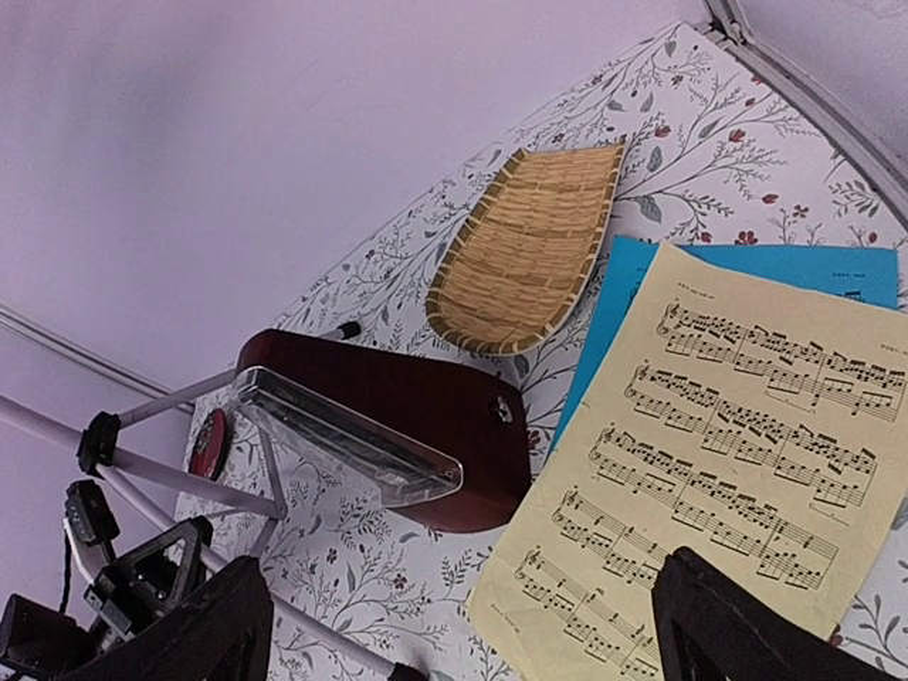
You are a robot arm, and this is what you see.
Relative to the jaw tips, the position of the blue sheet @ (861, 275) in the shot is higher.
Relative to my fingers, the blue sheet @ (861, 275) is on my right.
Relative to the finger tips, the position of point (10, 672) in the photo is lower.
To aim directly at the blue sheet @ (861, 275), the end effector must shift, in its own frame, up.
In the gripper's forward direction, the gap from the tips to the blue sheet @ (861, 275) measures 147 millimeters.
